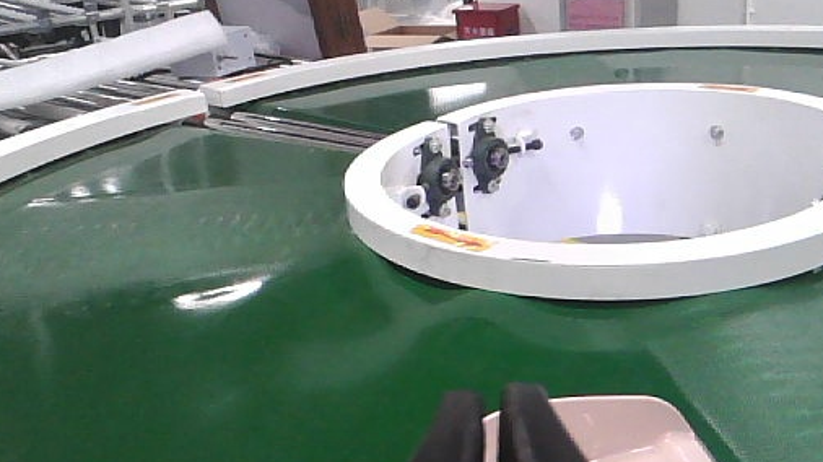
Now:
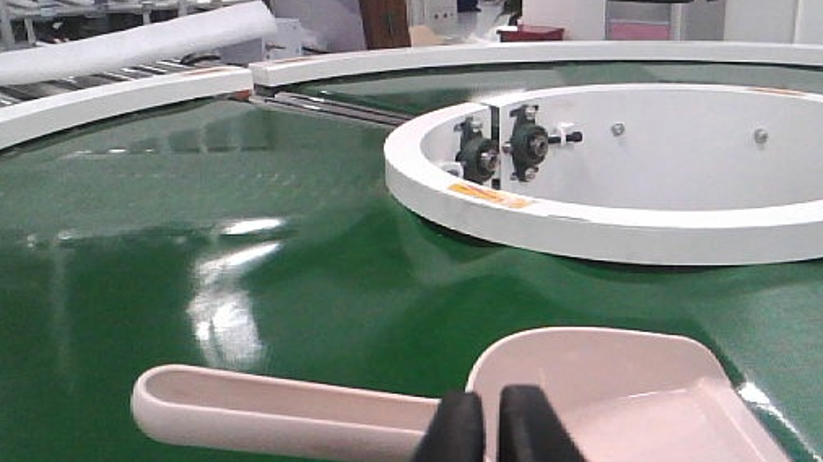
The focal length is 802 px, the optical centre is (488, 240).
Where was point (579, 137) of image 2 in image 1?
[539, 144]
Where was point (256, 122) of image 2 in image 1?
[213, 151]
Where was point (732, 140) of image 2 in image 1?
[689, 138]
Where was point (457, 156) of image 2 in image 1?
[419, 180]
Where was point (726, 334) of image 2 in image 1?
[688, 375]
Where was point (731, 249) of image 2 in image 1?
[690, 280]
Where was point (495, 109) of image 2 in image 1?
[453, 126]
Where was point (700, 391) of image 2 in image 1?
[665, 446]
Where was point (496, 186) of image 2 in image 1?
[460, 208]
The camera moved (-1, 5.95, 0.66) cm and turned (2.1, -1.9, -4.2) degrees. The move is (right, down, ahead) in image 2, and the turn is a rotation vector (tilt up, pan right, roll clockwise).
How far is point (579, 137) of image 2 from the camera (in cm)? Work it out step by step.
Match in image 1: (539, 144)
Lens distortion: small
With the camera's turn undone = (539, 144) rotated by (-2.1, 1.9, 4.2) degrees = (571, 178)
Parallax in y = 178 - 137 = 41 px
Pixels from centre = 178 - 240 = -62 px
Depth = (focal length * move down - pixels from centre * move ahead) / parallax = (802 * 5.95 - (-62) * 0.66) / 41 = (4771.9 - (-40.92)) / 41 = 4812.82 / 41 = 117.4 cm
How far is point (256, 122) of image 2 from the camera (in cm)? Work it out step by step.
Match in image 1: (213, 151)
Lens distortion: small
With the camera's turn undone = (213, 151) rotated by (-2.1, 1.9, 4.2) degrees = (249, 163)
Parallax in y = 163 - 122 = 41 px
Pixels from centre = 163 - 240 = -77 px
Depth = (focal length * move down - pixels from centre * move ahead) / parallax = (802 * 5.95 - (-77) * 0.66) / 41 = (4771.9 - (-50.82)) / 41 = 4822.72 / 41 = 117.6 cm
